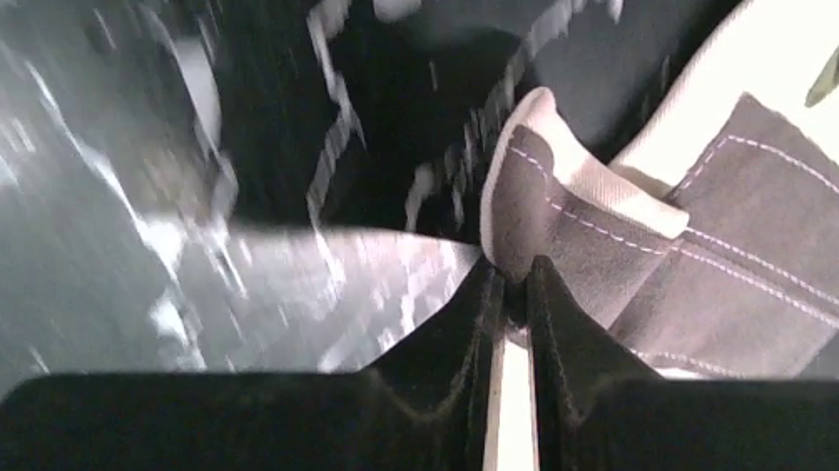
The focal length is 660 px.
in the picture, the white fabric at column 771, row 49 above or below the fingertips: above
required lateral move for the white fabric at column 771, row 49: right
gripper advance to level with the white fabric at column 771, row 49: 1.4 inches
